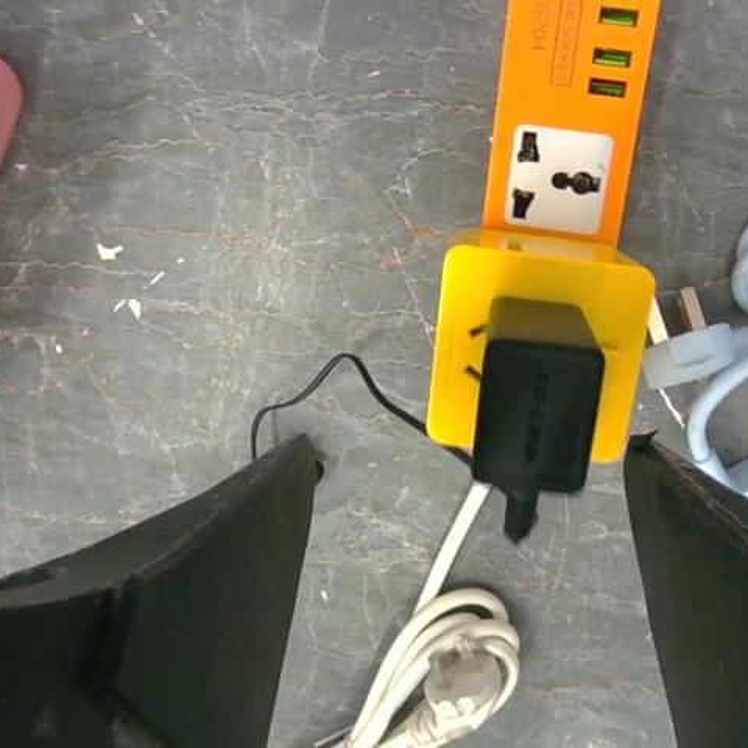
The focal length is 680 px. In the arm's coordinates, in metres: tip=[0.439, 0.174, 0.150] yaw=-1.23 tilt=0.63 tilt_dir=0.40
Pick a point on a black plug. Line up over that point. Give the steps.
Black plug: pixel (536, 413)
Going straight down, the gripper lands at: (469, 451)
Gap right in the picture ≈ 0.014 m
Gap up in the picture ≈ 0.009 m
Picture right, in the arm's axes = (cos(yaw), sin(yaw)) = (cos(-1.23), sin(-1.23)) = (0.334, -0.942)
Picture up, in the arm's axes = (-sin(yaw), cos(yaw)) = (0.942, 0.334)
Move = gap right × picture right + gap up × picture up = 0.014 × (0.334, -0.942) + 0.009 × (0.942, 0.334) = (0.013, -0.010) m
Goal = tip + move = (0.439, 0.174) + (0.013, -0.010) = (0.452, 0.164) m
Length of the move = √(0.013² + (-0.010)²) = 0.016 m
Lined up before the move (within 0.02 m)? 0.016 < 0.02, so yes
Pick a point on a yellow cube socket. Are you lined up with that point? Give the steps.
Yellow cube socket: pixel (624, 343)
Going straight down, the gripper lands at: (469, 451)
Gap right in the picture ≈ 0.040 m
Gap up in the picture ≈ 0.014 m
Picture right, in the arm's axes = (cos(yaw), sin(yaw)) = (cos(-1.23), sin(-1.23)) = (0.334, -0.942)
Picture up, in the arm's axes = (-sin(yaw), cos(yaw)) = (0.942, 0.334)
Move = gap right × picture right + gap up × picture up = 0.040 × (0.334, -0.942) + 0.014 × (0.942, 0.334) = (0.027, -0.033) m
Goal = tip + move = (0.439, 0.174) + (0.027, -0.033) = (0.466, 0.141) m
Length of the move = √(0.027² + (-0.033)²) = 0.043 m
Lined up (within 0.02 m)? 0.043 ≥ 0.02, so no
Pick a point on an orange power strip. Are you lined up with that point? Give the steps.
Orange power strip: pixel (568, 86)
Going straight down, the gripper lands at: (469, 451)
Gap right in the picture ≈ 0.027 m
Gap up in the picture ≈ 0.090 m
Picture right, in the arm's axes = (cos(yaw), sin(yaw)) = (cos(-1.23), sin(-1.23)) = (0.334, -0.942)
Picture up, in the arm's axes = (-sin(yaw), cos(yaw)) = (0.942, 0.334)
Move = gap right × picture right + gap up × picture up = 0.027 × (0.334, -0.942) + 0.090 × (0.942, 0.334) = (0.094, 0.005) m
Goal = tip + move = (0.439, 0.174) + (0.094, 0.005) = (0.533, 0.179) m
Length of the move = √(0.094² + 0.005²) = 0.094 m
Lined up (within 0.02 m)? 0.094 ≥ 0.02, so no
